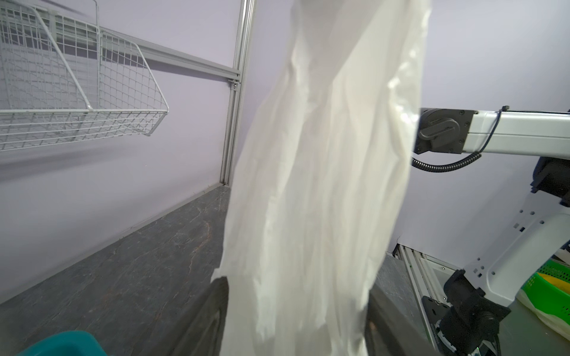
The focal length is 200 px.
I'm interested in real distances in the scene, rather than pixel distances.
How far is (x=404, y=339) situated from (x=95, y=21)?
0.531m

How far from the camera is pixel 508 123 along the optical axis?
10.79 inches

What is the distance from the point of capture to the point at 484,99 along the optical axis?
57.0 centimetres

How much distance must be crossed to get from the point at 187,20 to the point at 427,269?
96.1 centimetres

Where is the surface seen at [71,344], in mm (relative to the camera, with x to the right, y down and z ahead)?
(-225, 165, 208)

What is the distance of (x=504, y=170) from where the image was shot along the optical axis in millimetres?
595

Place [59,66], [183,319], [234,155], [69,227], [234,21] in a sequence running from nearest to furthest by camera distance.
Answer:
1. [183,319]
2. [59,66]
3. [69,227]
4. [234,21]
5. [234,155]

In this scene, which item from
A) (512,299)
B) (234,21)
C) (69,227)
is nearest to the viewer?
(512,299)

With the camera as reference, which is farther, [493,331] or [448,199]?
[448,199]

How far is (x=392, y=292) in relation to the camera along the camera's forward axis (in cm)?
52.4

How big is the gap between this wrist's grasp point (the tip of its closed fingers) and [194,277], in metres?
0.413

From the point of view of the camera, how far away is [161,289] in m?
0.385

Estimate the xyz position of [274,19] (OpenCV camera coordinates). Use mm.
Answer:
(-48, -486, 669)

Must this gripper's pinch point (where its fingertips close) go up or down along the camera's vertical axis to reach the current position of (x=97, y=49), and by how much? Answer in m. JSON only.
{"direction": "up", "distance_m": 0.242}

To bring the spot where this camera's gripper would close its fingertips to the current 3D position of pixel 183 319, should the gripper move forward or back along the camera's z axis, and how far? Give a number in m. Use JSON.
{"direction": "back", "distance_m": 0.027}

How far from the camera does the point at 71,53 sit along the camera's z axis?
0.317 m

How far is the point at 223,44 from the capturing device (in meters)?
0.635

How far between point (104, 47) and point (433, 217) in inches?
36.79

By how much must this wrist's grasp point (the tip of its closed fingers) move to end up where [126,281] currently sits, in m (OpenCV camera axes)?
(-0.307, 0.139, 0.287)

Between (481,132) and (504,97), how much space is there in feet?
1.495

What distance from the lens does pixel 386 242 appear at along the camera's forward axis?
0.086 m

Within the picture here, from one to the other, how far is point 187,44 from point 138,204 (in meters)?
0.404

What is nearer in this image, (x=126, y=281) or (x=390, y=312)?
(x=390, y=312)

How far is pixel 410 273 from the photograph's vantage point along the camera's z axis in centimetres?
60.9

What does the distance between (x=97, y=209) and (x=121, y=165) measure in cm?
9.7

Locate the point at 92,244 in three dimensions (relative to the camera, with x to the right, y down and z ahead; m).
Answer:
(-0.426, 0.140, 0.434)
